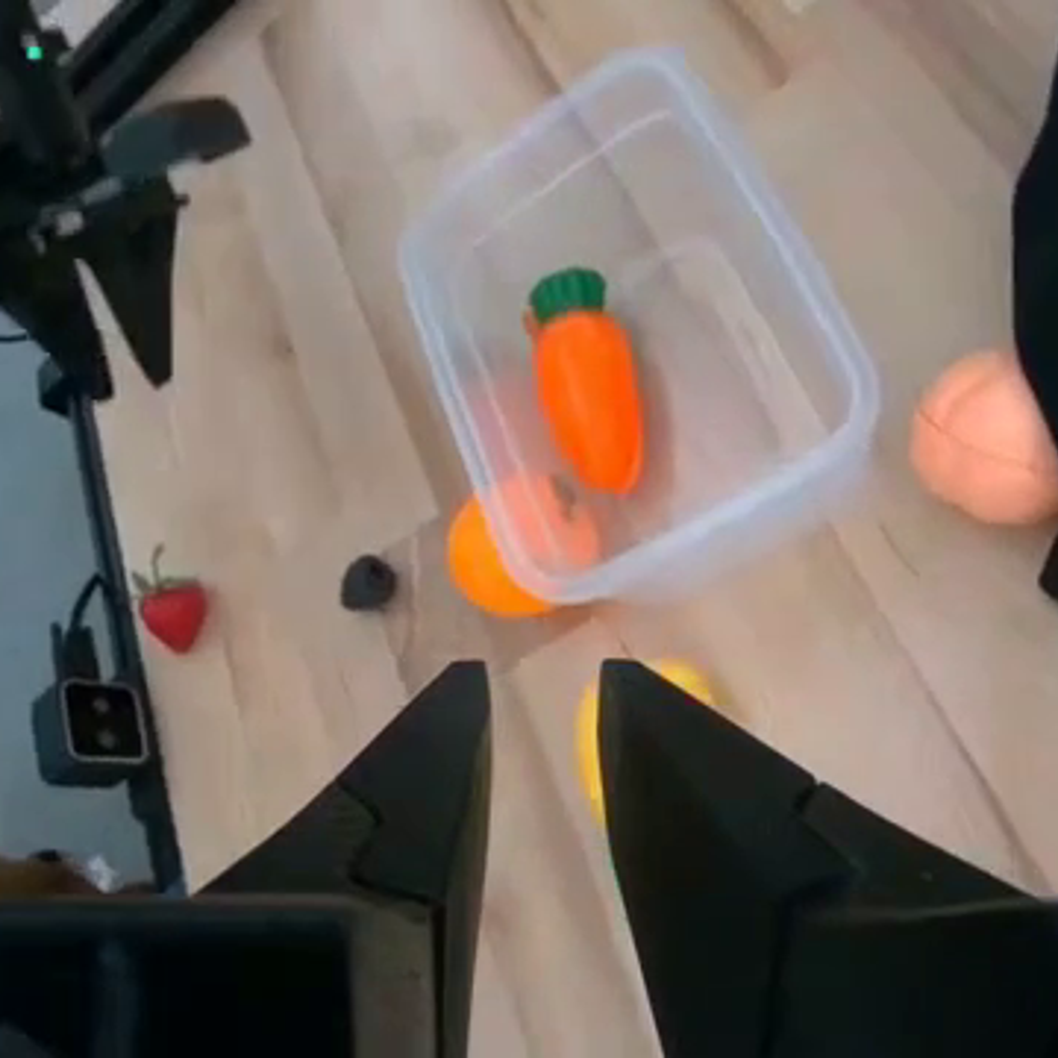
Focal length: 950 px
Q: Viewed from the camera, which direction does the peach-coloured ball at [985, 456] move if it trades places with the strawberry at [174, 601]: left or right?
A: left
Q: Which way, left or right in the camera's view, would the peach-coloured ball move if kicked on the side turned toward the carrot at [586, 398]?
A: right
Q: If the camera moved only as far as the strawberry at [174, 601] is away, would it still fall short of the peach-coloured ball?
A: no
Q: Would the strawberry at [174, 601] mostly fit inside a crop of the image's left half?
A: yes
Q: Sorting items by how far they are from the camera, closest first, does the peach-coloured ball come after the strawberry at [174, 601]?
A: no
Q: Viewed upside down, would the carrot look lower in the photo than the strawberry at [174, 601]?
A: yes
